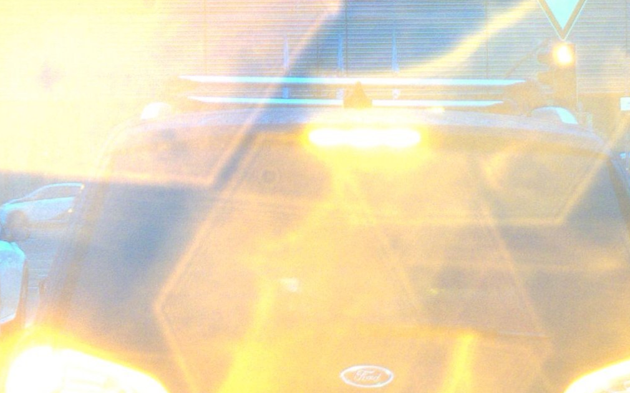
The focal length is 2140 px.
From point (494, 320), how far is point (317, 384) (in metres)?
0.42

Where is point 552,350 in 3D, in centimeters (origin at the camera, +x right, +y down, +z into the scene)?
(53, 34, 471)

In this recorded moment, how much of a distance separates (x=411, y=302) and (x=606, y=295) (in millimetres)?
433

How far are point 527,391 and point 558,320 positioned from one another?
177mm

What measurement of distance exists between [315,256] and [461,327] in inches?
14.2

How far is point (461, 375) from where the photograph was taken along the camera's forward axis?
15.4ft

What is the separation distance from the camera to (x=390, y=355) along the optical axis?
15.5 feet

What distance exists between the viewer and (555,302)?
4.74 meters

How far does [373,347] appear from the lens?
4723 mm

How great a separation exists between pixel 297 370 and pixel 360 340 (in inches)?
6.2

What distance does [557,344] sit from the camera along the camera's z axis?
4.72 meters

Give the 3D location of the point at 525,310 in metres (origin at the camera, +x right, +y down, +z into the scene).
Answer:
(0.46, 0.25, 4.70)

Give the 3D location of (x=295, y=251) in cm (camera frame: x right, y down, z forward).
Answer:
(-4, 12, 479)

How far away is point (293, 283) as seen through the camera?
15.5 ft

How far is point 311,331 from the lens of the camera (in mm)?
4742

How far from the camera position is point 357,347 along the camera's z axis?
186 inches

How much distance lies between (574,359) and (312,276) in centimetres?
61

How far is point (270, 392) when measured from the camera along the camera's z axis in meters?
4.70
